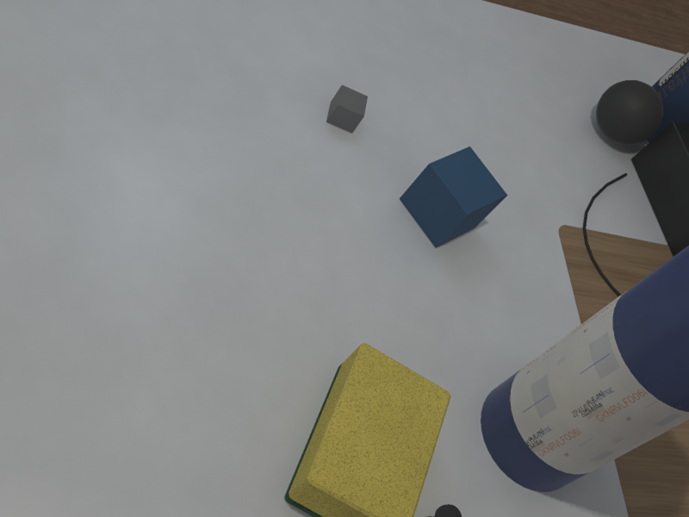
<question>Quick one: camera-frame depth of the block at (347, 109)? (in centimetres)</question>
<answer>78.5 cm.</answer>
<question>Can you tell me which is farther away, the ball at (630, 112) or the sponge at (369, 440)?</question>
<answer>The ball.</answer>
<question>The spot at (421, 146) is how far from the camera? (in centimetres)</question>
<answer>83.6 cm.</answer>
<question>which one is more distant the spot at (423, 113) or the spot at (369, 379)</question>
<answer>The spot at (423, 113).</answer>
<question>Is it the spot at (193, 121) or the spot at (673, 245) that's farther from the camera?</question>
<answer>The spot at (673, 245).</answer>
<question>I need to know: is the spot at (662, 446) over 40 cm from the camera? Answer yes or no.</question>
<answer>Yes.</answer>
